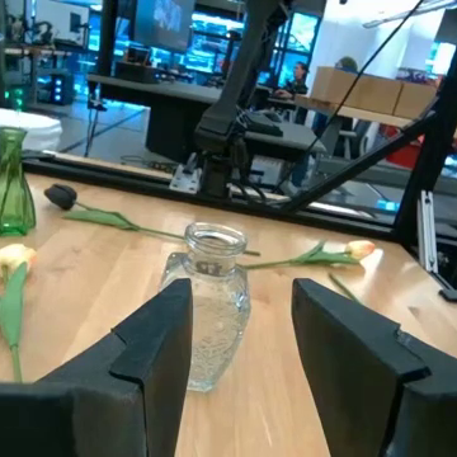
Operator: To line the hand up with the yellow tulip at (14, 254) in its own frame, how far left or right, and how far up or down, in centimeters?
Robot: 20.4 left and 10.6 down
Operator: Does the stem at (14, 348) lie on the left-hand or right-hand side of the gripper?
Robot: left
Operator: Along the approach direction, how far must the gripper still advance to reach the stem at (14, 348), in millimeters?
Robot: 178
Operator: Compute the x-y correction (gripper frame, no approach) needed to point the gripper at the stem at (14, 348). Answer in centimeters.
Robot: 16.2 left and 14.2 down
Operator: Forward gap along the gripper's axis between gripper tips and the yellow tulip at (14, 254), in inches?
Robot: 11.2
